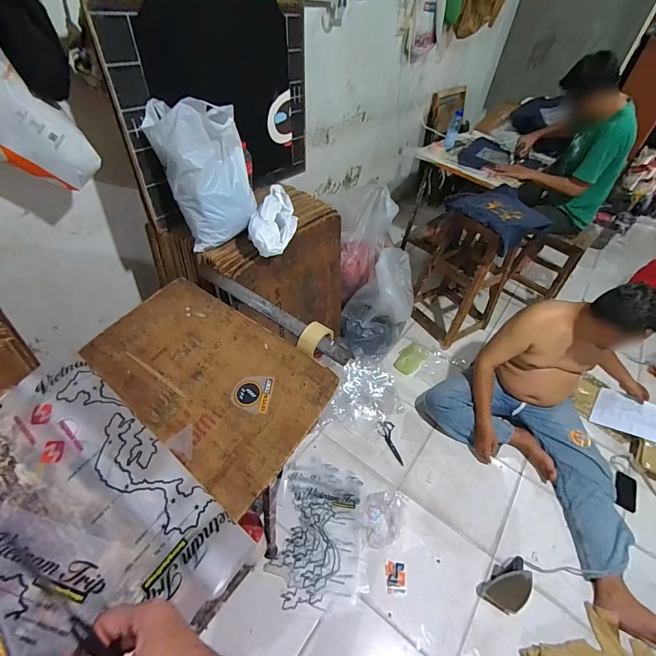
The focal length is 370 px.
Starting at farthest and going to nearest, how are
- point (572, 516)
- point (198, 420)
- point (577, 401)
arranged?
point (577, 401) → point (572, 516) → point (198, 420)

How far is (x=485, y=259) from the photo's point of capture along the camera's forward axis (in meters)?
1.787

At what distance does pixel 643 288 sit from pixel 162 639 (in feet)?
5.183

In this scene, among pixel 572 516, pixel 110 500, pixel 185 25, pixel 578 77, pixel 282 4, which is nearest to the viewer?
pixel 110 500

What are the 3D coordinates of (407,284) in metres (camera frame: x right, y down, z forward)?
(0.444, -0.247, 2.077)

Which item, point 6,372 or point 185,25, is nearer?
point 6,372

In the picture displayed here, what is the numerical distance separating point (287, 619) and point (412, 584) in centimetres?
43.1

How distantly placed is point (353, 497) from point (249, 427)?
84.6 centimetres

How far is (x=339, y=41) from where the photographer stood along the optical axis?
6.060 ft

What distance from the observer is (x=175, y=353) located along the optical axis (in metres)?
0.884

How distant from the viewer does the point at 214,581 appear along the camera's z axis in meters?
0.593

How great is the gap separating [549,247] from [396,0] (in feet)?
5.437

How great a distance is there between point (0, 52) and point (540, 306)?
1.831m

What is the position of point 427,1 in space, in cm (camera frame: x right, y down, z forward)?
(59.5, -194.3, 220.3)

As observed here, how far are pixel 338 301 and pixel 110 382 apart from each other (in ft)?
3.567

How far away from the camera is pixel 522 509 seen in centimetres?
149.0

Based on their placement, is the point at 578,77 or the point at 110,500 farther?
the point at 578,77

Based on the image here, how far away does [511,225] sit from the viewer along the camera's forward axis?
162.1cm

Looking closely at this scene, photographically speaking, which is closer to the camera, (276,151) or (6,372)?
(6,372)

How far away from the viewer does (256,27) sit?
1235mm

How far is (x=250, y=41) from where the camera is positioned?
1.241 meters

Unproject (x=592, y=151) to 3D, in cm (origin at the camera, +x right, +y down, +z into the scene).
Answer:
(130.1, -86.6, 181.9)

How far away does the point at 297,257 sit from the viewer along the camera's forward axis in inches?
53.72
